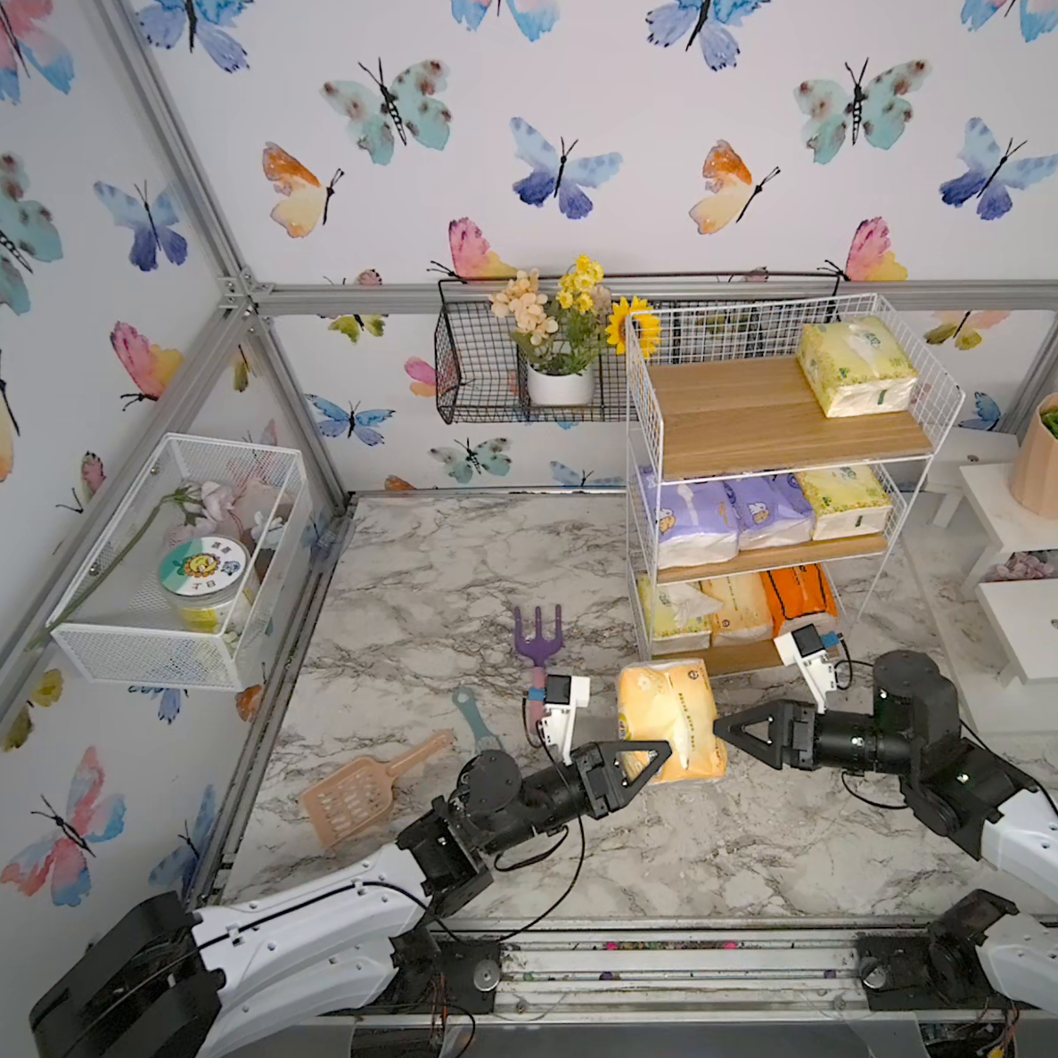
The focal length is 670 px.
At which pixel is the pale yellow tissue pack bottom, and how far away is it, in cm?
(668, 607), 100.0 cm
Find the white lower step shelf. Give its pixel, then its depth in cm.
(1053, 630), 86.3 cm
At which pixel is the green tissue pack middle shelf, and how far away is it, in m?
(856, 502), 0.801 m
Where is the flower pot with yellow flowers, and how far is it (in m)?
(556, 330), 0.867 m
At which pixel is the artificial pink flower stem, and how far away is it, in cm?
(204, 506), 76.5 cm
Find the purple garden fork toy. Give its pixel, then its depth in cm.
(539, 649), 102.6 cm
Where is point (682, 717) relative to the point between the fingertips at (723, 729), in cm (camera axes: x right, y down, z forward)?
-4.7, -2.0, -2.8
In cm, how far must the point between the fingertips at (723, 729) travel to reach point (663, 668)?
9.2
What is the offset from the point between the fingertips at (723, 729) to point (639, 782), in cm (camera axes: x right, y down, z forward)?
-9.1, 4.0, -5.0
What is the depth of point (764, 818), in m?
0.866
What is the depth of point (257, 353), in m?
0.999
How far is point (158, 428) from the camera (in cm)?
75.7
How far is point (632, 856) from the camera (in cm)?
84.1
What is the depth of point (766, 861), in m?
0.835
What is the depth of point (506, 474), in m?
1.250
